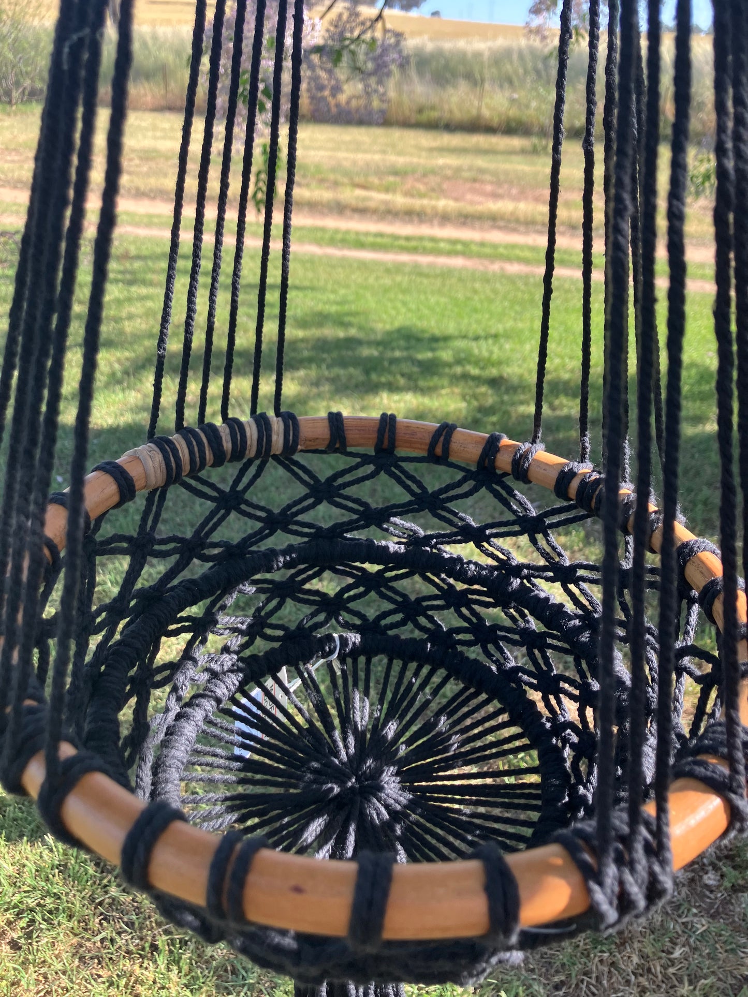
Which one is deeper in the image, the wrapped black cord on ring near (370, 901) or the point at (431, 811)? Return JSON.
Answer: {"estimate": "point at (431, 811)"}
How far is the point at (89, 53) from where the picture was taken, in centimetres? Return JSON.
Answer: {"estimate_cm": 49.8}
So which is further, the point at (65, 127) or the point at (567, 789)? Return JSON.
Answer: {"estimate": "point at (567, 789)"}
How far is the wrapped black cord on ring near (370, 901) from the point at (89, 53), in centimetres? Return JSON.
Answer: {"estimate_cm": 37.3}
